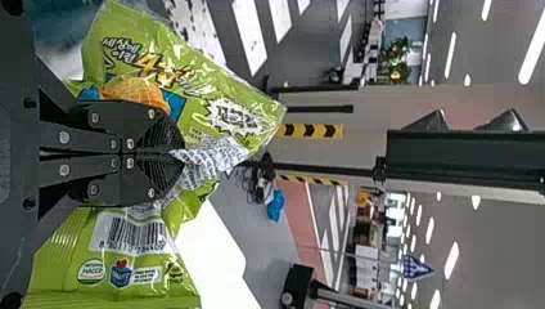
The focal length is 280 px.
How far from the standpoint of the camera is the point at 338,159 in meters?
2.628

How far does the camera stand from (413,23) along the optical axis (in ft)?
39.251

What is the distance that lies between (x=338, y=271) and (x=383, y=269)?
3546 millimetres

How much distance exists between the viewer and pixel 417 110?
243.2cm

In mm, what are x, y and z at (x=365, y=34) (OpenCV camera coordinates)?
(3656, -4681, 10900)

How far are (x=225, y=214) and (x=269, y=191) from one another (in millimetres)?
726

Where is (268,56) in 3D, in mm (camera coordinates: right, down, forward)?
(-47, -985, 2822)

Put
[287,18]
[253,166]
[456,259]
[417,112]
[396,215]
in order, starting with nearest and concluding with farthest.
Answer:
[253,166]
[417,112]
[287,18]
[456,259]
[396,215]

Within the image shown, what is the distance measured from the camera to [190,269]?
686 mm

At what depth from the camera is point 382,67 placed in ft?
29.558

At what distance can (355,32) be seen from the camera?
8.654 m

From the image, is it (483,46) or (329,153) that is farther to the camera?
(483,46)

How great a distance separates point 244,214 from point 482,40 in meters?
5.401

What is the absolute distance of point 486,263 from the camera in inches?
181.20

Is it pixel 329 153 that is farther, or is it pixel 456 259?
pixel 456 259

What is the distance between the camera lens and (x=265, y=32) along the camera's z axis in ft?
8.929

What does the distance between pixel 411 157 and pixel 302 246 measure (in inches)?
128.44

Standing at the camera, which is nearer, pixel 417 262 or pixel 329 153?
pixel 329 153

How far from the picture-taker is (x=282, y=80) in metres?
3.213

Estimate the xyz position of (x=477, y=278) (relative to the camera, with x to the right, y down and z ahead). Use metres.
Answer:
(3.605, 2.210, 4.857)

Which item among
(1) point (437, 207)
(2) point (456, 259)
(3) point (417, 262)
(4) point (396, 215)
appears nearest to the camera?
(3) point (417, 262)

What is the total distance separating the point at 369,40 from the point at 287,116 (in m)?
8.700

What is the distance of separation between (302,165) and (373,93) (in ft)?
4.765
